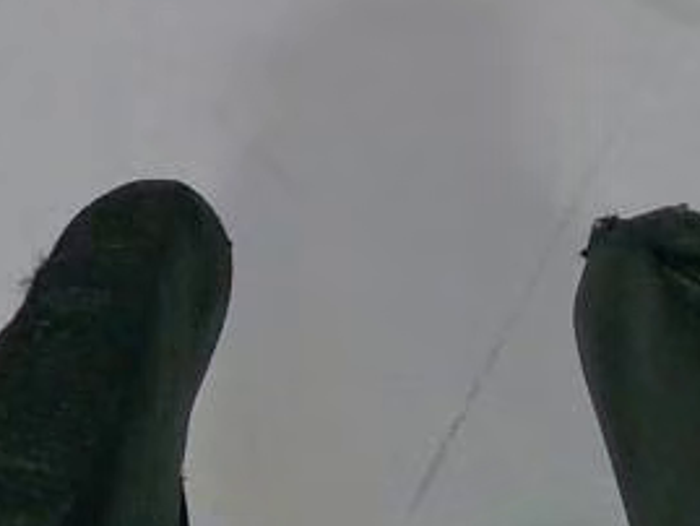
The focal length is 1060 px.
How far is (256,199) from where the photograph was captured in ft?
0.737

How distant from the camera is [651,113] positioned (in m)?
0.238

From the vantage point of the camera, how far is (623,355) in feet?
0.313

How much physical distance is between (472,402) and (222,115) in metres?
0.087

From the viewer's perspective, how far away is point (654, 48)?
0.249m

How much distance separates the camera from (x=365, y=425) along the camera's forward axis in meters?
0.193

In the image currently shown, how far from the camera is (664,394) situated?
8.6 cm

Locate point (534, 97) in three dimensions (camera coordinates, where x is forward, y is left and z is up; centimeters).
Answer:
(24.0, -4.2, 3.8)

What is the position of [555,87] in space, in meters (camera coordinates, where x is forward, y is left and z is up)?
(0.243, -0.047, 0.040)

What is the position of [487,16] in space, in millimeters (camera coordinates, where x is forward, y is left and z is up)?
(256, -34, 60)

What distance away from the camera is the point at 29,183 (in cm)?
22.7

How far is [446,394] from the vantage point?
0.197m

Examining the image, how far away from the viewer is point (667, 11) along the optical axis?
10.09 inches
